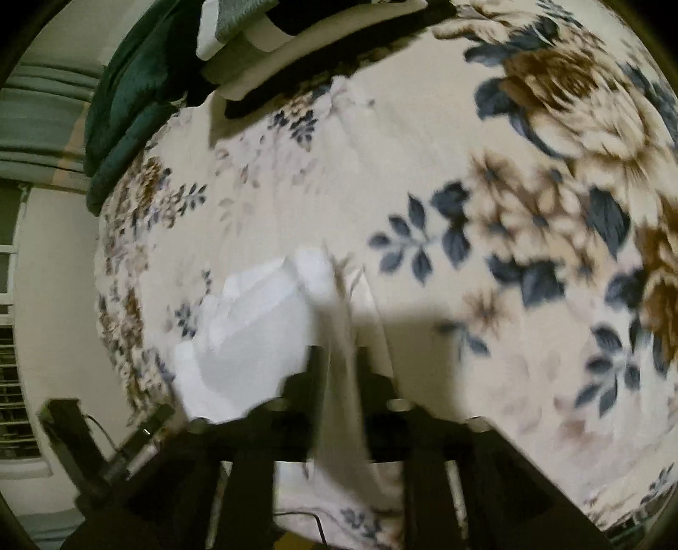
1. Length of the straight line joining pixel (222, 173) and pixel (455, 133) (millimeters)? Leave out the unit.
286
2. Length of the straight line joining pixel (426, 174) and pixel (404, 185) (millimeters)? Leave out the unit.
20
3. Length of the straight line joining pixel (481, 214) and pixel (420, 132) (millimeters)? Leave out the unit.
85
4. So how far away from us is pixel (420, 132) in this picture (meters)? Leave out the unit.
0.176
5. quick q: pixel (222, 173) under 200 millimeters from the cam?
no
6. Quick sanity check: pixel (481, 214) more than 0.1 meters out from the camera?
yes
